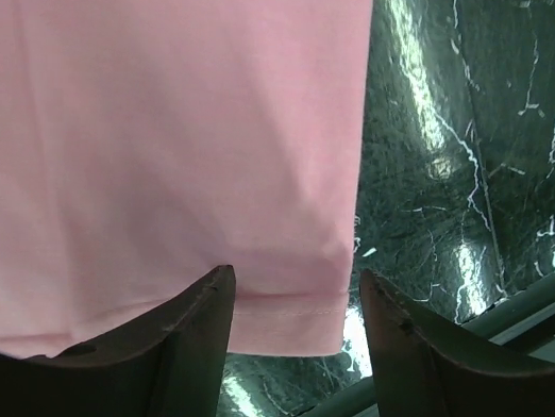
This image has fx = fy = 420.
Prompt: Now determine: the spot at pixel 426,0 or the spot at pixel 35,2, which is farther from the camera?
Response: The spot at pixel 426,0.

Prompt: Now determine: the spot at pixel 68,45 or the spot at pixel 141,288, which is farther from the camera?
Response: The spot at pixel 141,288.

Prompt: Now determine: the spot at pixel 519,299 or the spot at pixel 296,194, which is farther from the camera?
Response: The spot at pixel 519,299.

